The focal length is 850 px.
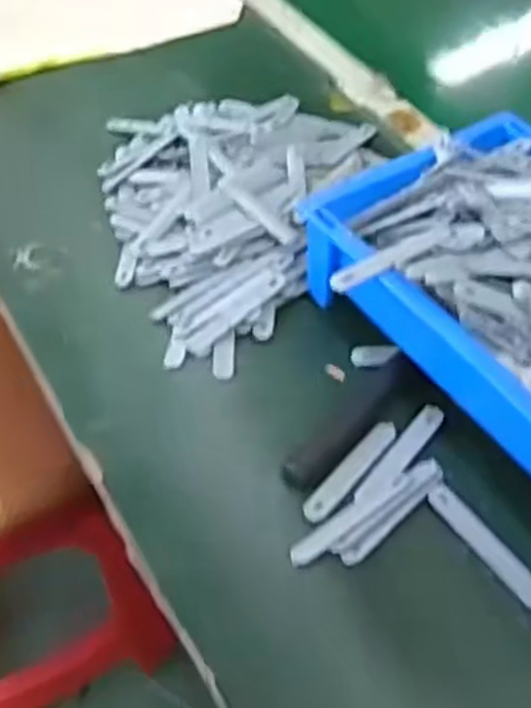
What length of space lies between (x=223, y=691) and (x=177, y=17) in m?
0.741

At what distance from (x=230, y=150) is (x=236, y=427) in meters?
0.285

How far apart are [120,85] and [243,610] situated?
0.580 metres

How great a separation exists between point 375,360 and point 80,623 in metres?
0.797

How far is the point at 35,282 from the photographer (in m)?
0.687

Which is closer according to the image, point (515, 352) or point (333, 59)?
point (515, 352)

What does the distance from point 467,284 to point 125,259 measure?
11.38 inches

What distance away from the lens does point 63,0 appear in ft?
3.201

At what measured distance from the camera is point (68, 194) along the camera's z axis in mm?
753

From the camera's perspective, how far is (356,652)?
482mm

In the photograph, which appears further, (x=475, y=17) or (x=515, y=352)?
(x=475, y=17)

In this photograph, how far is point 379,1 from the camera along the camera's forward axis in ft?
6.482

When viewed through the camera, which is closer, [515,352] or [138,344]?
[515,352]

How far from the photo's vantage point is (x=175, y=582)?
512mm

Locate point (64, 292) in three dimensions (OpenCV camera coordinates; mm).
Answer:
(-162, -49, 681)

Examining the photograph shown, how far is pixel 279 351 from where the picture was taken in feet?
2.113

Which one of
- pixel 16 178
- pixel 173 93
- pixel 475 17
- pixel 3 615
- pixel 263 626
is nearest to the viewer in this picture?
pixel 263 626

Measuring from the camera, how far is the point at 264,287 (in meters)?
0.668

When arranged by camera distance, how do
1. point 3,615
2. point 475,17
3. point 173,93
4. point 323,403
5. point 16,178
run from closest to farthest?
point 323,403 → point 16,178 → point 173,93 → point 3,615 → point 475,17

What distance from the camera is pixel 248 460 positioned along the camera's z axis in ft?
1.883

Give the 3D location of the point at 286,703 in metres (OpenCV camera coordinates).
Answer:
(0.011, 0.189, 0.463)

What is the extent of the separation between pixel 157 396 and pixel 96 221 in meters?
0.202

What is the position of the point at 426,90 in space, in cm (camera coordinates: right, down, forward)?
(38.2, -62.5, 202.5)
